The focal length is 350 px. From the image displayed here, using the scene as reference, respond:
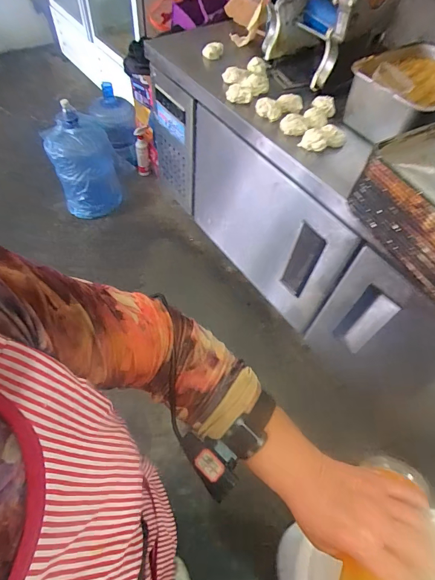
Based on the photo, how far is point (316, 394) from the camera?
1.407m

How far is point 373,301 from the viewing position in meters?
0.977

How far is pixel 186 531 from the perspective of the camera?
1173 mm

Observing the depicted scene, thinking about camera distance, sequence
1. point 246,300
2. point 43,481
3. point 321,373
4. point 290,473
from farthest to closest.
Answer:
point 246,300
point 321,373
point 290,473
point 43,481

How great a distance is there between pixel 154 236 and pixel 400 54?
1243 millimetres

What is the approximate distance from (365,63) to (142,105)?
1150mm

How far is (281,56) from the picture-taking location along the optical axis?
1.154m

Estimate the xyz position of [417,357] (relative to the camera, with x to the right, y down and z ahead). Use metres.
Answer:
(0.688, 0.233, 1.200)

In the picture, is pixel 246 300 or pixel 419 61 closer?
pixel 419 61

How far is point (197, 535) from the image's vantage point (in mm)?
1166

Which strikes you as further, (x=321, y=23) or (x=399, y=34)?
(x=399, y=34)

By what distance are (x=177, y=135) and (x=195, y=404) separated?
1.244m

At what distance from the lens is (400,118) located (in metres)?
0.940

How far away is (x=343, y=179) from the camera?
0.928 metres

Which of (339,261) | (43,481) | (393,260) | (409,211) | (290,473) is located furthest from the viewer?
(339,261)

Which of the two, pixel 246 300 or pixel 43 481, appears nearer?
pixel 43 481

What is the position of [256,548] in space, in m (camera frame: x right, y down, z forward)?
(0.125, 0.831, 1.124)

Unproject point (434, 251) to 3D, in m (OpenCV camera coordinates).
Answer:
(0.419, -0.074, 0.673)

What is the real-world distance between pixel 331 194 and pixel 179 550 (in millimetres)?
1201

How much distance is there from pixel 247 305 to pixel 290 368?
1.106ft

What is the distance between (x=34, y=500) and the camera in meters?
0.208

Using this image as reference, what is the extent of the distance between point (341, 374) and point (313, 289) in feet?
1.408

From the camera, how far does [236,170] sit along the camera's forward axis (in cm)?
121.0
